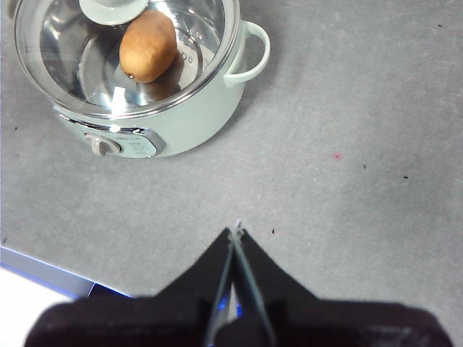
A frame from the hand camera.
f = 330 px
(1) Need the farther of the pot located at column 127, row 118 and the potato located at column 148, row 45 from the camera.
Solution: The potato is more distant.
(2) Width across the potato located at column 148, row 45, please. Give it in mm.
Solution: Around 83 millimetres, I'd say.
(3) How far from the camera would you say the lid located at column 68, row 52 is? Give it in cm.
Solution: Somewhere near 40.9 centimetres.
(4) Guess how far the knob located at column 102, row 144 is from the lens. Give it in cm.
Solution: 35.7 centimetres or so.
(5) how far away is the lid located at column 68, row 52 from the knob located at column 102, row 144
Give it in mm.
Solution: Approximately 145 millimetres.
